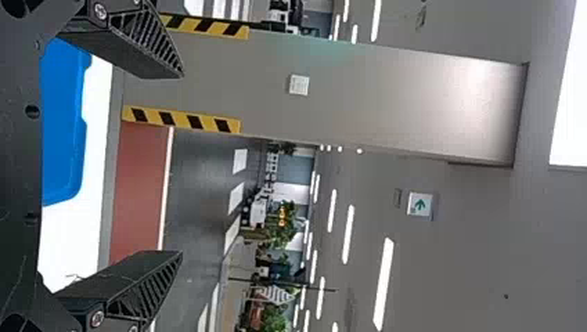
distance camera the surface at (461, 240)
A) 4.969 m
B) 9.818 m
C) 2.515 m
C
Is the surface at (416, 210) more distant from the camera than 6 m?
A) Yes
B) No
B
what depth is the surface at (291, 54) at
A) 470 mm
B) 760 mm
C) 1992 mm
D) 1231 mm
C
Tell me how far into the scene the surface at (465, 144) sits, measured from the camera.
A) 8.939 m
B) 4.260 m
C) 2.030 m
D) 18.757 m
C
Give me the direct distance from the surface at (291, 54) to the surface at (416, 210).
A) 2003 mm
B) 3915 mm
A
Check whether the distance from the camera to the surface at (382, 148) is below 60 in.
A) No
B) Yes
A
